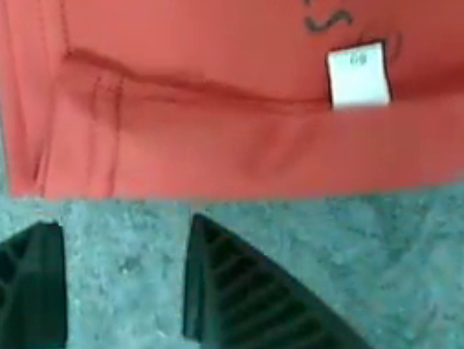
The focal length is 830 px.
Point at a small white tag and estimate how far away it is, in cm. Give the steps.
Position in the image: (360, 67)
Opposite edges: (353, 48), (362, 104)
Size in the image = sqrt((362 - 353)^2 + (104 - 48)^2) = 57 px
True size: about 1.6 cm
Distance = focal length * true size / size in the image = 830 * 1.6 / 57 = 23.3 cm
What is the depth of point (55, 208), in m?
0.241
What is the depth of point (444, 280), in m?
0.248
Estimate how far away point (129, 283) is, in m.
0.246
